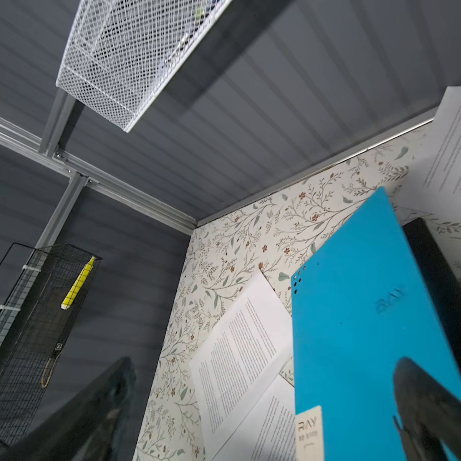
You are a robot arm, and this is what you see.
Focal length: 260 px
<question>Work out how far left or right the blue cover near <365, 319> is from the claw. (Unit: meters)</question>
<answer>Best guess: 0.114 meters to the right.</answer>
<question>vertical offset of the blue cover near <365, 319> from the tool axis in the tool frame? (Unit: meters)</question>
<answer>Shift 0.132 meters down.</answer>
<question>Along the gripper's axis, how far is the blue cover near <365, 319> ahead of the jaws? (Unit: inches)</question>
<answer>Estimated 6.0 inches.</answer>
